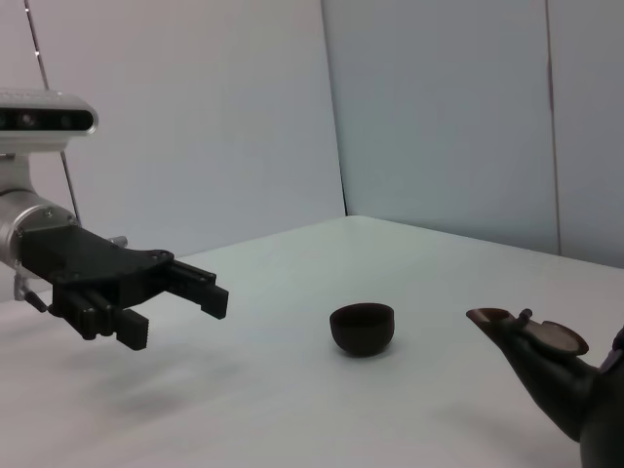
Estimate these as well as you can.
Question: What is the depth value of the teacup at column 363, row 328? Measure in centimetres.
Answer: It's roughly 44.7 cm from the lens.

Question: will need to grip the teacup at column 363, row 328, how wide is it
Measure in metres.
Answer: Looks like 0.048 m.

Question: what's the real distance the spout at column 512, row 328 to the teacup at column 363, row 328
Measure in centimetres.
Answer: ~20.3 cm

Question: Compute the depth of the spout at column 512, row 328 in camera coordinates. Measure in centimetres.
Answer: Depth: 25.2 cm.

